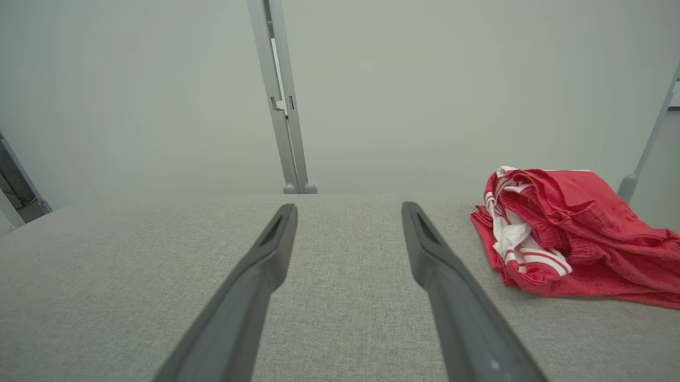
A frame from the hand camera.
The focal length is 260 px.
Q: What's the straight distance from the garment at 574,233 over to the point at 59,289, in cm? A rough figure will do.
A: 55 centimetres
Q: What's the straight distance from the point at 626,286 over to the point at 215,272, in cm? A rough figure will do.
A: 41 centimetres
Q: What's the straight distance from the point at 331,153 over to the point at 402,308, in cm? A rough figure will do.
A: 57 centimetres
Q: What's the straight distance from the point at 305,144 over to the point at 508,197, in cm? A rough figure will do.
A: 56 centimetres
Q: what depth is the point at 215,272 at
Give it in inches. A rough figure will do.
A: 12 inches
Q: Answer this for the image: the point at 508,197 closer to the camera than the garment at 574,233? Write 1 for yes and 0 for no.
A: 0
